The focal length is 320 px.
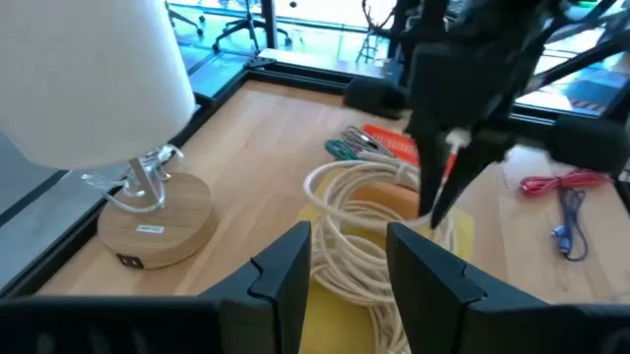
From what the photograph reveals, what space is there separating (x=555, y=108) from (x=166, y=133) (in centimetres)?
72.8

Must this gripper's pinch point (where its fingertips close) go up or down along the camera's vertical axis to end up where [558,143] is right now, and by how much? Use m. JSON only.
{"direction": "up", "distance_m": 0.041}

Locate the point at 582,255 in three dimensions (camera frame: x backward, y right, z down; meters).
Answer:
(-0.419, 0.351, 0.100)

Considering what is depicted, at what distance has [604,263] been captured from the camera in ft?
1.35

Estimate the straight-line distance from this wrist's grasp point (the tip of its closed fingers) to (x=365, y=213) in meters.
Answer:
0.29

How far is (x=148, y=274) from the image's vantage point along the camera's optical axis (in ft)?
1.24

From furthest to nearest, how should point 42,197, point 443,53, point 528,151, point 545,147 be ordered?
point 42,197
point 528,151
point 545,147
point 443,53

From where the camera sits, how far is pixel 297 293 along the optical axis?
0.08m

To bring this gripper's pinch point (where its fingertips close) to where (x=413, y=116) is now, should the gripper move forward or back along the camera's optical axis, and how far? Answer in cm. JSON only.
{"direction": "forward", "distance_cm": 12.5}

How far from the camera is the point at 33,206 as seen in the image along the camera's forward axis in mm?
1529

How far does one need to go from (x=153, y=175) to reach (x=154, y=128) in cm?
18.5

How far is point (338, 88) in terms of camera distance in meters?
0.70

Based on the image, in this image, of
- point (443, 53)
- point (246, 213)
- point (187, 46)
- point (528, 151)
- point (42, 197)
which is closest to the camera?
point (443, 53)

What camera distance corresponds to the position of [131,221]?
0.39m

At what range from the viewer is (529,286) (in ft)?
1.26

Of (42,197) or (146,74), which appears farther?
(42,197)

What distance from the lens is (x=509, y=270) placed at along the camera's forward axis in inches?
15.66

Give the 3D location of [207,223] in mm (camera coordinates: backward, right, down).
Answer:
(-407, -142, 56)

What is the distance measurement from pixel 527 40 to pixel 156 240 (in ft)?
1.32

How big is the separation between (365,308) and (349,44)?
2.98 m

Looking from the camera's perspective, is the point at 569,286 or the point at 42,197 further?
the point at 42,197

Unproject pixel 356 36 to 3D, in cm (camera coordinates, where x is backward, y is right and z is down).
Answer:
(-310.4, 38.0, -140.2)

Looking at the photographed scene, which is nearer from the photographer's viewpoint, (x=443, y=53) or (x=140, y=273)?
(x=443, y=53)

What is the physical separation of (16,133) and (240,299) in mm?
286

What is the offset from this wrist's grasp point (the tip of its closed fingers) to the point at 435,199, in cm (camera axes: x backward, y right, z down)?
(-14.5, 8.4, -0.4)

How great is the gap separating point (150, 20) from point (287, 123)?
0.38 meters

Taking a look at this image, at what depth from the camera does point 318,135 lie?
0.59 m
